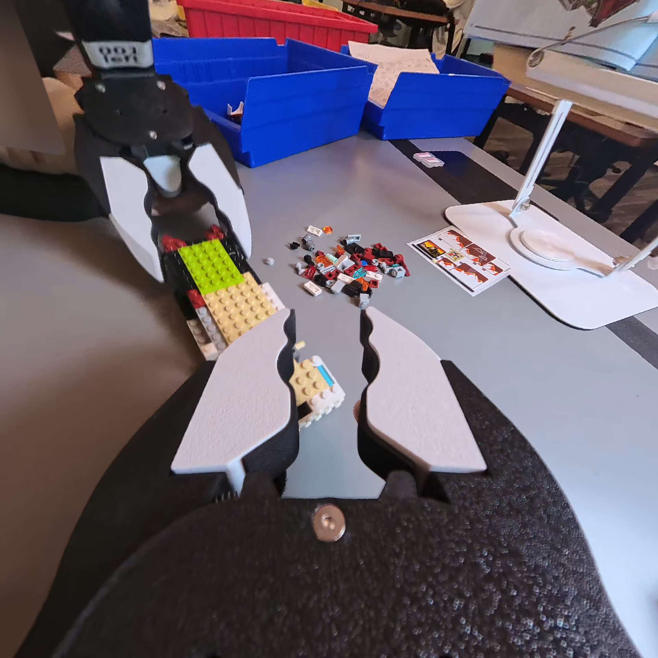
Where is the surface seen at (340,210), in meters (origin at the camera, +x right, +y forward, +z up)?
(0.014, 0.354, 0.152)

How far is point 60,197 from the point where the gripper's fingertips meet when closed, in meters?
0.318

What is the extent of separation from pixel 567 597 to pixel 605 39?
355mm

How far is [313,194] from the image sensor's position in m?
0.373

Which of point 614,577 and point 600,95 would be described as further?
point 600,95

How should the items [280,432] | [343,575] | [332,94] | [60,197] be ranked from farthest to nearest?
[332,94], [60,197], [280,432], [343,575]

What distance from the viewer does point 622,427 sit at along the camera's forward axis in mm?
206

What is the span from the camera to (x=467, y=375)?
220 mm

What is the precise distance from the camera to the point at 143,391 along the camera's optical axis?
182 millimetres

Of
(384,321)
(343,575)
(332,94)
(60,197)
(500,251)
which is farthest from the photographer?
(332,94)

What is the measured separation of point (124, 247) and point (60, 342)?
0.369 ft

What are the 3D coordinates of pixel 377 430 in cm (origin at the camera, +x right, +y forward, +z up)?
(1.2, 7.0, -2.6)

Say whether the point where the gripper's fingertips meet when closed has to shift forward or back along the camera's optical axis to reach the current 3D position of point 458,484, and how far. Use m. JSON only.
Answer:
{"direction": "back", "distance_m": 0.085}

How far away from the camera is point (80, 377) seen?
18.3 cm

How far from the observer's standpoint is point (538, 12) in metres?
0.243

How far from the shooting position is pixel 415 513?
5.1 centimetres

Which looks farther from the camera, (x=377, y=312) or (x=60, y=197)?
(x=60, y=197)

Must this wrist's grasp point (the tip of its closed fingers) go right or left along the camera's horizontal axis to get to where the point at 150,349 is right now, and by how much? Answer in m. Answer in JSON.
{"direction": "left", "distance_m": 0.130}

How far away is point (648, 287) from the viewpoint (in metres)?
0.318

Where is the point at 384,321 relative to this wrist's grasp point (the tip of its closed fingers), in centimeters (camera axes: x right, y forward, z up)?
(2.3, -3.0, -0.5)

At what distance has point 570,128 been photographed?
1.361m

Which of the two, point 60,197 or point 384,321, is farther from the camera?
point 60,197

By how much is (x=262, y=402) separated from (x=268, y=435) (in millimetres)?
12

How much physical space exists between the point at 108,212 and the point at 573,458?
0.365 m

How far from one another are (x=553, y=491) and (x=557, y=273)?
350 millimetres

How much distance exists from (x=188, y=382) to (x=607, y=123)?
190.4 cm

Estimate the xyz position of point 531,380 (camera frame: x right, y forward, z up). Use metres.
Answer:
(0.164, 0.224, -0.042)
